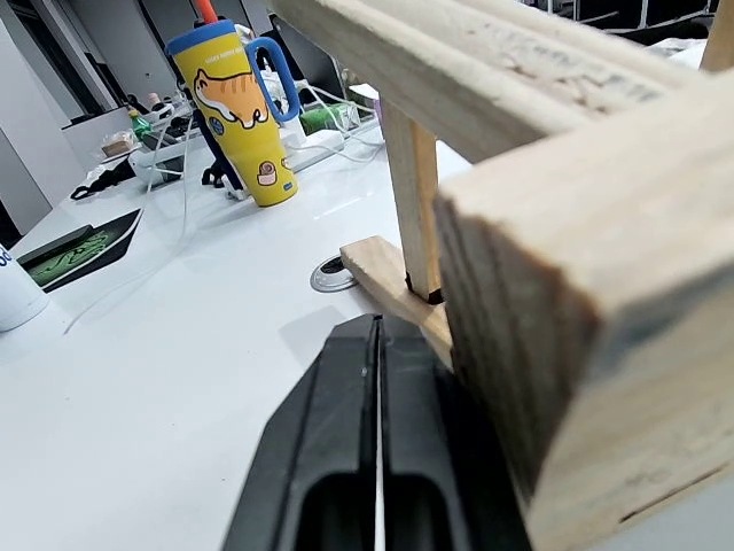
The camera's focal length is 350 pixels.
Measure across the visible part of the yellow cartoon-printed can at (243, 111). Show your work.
Physical size ≈ 13.2 cm
Edges: (210, 129), (293, 85)
Size in pixels = √((293 - 210)² + (129 - 85)²) = 94 px
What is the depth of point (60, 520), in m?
0.19
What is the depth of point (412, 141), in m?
0.13
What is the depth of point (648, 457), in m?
0.07
